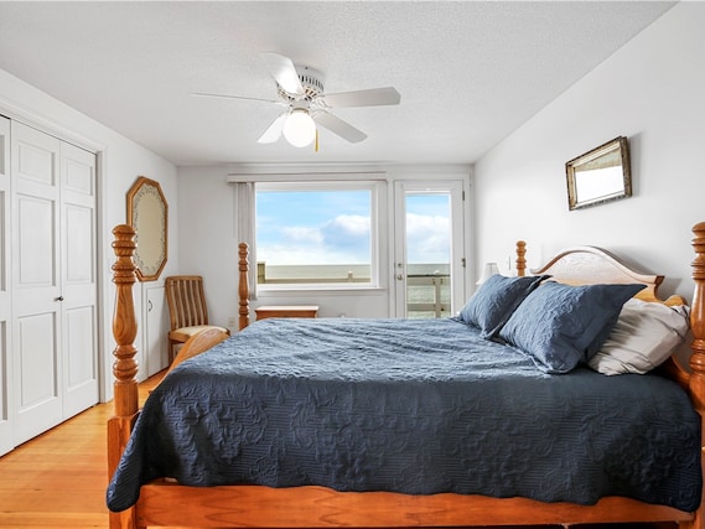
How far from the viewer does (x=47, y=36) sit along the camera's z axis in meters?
2.07

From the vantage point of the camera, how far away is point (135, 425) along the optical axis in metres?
1.46

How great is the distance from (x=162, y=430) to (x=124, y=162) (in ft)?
10.1

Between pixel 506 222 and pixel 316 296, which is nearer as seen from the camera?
pixel 506 222

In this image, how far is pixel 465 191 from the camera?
15.8 feet

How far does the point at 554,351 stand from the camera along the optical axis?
158 centimetres

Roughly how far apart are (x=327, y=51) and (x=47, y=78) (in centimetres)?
178

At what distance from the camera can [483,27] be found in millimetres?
1997

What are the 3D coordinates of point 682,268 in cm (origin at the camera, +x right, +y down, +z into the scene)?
(145, 2, 180)

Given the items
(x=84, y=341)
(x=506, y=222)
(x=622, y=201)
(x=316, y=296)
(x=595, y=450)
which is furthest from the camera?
(x=316, y=296)

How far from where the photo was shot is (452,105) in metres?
3.00

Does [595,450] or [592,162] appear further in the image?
[592,162]

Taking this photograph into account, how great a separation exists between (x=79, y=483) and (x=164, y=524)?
1051mm

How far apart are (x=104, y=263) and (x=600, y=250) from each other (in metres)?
3.64

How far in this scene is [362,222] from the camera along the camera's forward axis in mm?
5007

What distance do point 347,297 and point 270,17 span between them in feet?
11.0

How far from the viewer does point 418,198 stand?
490 cm

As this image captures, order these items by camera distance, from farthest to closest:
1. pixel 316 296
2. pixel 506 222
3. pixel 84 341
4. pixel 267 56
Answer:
1. pixel 316 296
2. pixel 506 222
3. pixel 84 341
4. pixel 267 56

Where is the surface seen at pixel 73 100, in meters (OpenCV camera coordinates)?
(-1.95, -1.14, 2.88)

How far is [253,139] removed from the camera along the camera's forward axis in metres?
3.81

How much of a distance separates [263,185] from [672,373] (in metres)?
4.24

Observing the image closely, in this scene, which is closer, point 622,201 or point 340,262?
point 622,201

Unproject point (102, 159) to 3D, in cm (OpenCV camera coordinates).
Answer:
(-208, -88, 343)
